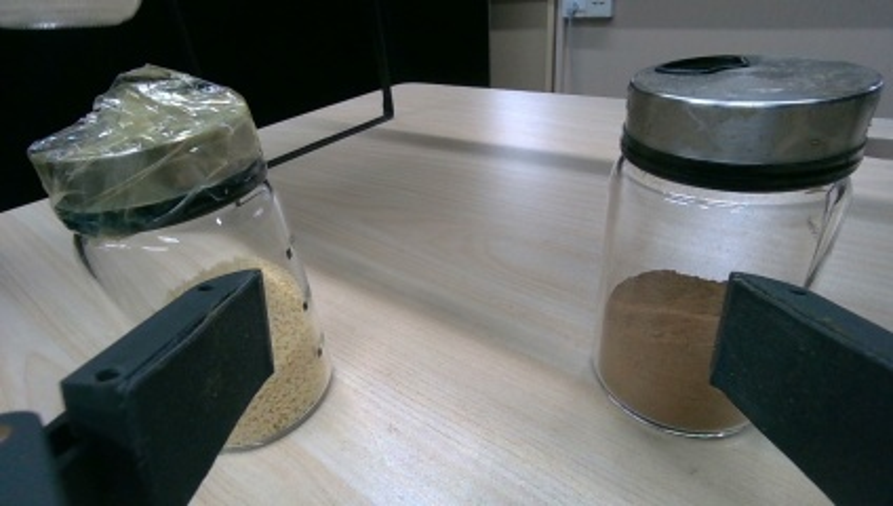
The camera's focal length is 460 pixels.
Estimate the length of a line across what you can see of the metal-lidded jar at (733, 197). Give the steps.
Physical span ≈ 11.5 cm
Edges: (687, 435), (761, 57)
Span in the image = √((761 − 687)² + (435 − 57)²) = 385 px
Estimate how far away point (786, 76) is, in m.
0.109
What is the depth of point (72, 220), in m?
0.115
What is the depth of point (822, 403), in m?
0.067
